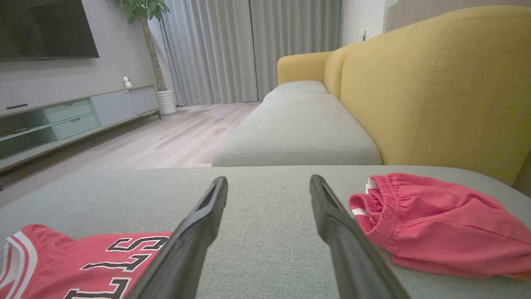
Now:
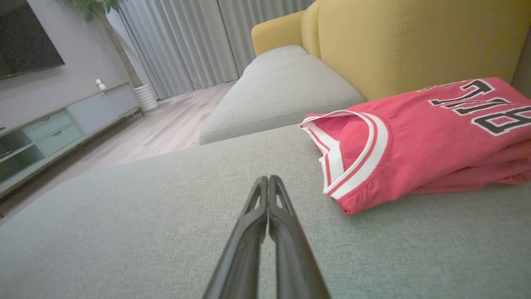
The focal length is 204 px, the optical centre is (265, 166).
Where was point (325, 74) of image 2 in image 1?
[343, 118]
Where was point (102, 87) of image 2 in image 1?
[128, 85]
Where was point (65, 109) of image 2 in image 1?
[89, 98]
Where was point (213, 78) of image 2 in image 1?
[233, 96]
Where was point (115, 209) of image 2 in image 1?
[125, 221]
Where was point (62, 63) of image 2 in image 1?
[96, 56]
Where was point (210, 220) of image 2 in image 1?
[219, 256]
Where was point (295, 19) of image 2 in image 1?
[320, 58]
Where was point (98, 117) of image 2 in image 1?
[117, 112]
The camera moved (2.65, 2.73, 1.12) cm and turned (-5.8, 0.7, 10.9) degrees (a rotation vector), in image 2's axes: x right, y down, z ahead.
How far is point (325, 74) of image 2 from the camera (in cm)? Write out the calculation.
Same point in image 1: (343, 118)
Lens distortion: small
With the camera's turn undone = (343, 118) rotated by (5.8, -0.7, -10.9) degrees = (330, 82)
Disparity in y = 82 - 74 = 8 px, too small to triangulate
Depth ≈ 81.0 cm
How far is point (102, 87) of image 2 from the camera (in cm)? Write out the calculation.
Same point in image 1: (128, 85)
Lens distortion: small
With the camera's turn undone = (128, 85) rotated by (5.8, -0.7, -10.9) degrees = (103, 89)
Disparity in y = 89 - 87 = 2 px, too small to triangulate
Depth ≈ 269.4 cm
